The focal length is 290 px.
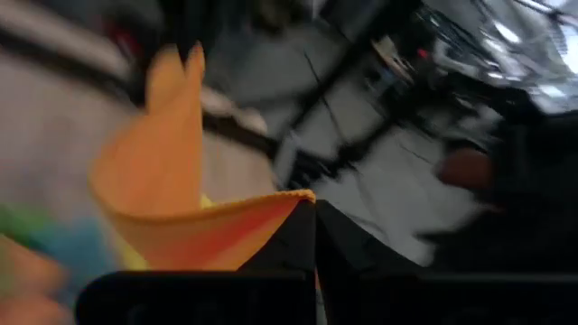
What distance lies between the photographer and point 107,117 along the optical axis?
0.59 metres

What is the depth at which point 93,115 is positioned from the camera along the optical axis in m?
0.57

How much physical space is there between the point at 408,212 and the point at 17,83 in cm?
327.6

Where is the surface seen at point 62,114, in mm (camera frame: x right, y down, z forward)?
(-420, -94, 531)

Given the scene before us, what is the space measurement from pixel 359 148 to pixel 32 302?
869mm

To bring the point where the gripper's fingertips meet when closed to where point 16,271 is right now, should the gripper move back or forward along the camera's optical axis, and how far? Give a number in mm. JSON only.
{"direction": "forward", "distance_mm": 197}

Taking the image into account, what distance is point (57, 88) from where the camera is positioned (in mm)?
561

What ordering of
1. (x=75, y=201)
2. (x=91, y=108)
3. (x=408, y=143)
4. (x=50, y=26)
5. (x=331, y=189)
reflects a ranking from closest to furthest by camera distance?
(x=75, y=201)
(x=91, y=108)
(x=50, y=26)
(x=331, y=189)
(x=408, y=143)

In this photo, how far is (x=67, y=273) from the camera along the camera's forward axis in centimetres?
34.3

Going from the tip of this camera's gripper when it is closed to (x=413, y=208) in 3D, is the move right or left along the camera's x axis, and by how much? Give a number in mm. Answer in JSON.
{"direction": "right", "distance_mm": 1383}

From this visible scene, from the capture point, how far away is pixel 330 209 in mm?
95

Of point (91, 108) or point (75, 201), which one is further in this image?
point (91, 108)

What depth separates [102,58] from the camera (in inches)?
27.66

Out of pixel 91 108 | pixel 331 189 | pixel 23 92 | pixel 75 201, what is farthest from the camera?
pixel 331 189

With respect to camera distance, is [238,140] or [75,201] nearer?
[75,201]

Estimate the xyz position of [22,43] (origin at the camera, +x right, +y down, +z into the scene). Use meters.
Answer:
(-0.551, -0.249, 0.593)

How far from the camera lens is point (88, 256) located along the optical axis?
0.38 metres

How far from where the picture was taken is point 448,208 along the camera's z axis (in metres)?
3.77

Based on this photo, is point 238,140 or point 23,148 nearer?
point 23,148

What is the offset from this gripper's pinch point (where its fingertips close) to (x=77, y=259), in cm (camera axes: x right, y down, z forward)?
(-28.2, 10.0, 25.8)

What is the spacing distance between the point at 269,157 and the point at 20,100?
0.56 m

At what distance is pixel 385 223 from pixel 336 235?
286.4 centimetres

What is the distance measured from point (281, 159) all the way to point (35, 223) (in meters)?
0.55

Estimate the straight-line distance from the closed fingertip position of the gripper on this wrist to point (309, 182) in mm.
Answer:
875

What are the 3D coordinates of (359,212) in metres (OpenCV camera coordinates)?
(0.616, 0.423, 2.629)

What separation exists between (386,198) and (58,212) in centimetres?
300.9

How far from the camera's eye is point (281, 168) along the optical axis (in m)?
0.82
